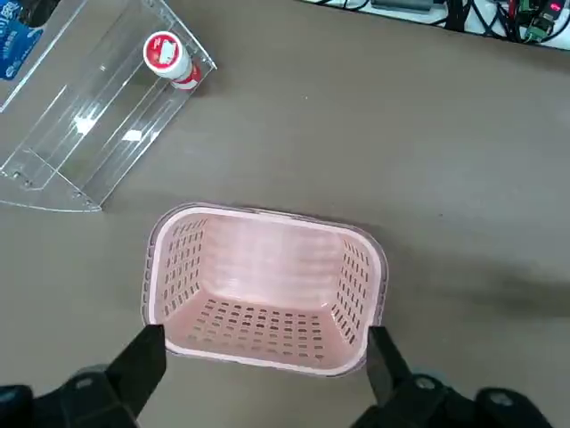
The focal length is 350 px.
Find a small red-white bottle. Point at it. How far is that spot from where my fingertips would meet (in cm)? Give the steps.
Where the fingertips would meet: pixel (268, 331), depth ≈ 15.6 cm
Small red-white bottle: pixel (166, 57), depth ≈ 45.2 cm
Forward = object depth - fingertip depth = 45.2 - 15.6 = 29.6 cm
Right of the fingertips ≈ -14.9 cm
Down from the fingertips ≈ -26.3 cm
Straight-line distance = √(forward² + right² + down²) = √(29.6² + (-14.9)² + (-26.3)²) = 42.3 cm
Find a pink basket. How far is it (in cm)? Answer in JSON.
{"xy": [256, 287], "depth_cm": 60.3}
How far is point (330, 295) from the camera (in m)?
0.599
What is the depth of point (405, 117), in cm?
57.5
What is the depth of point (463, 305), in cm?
61.0
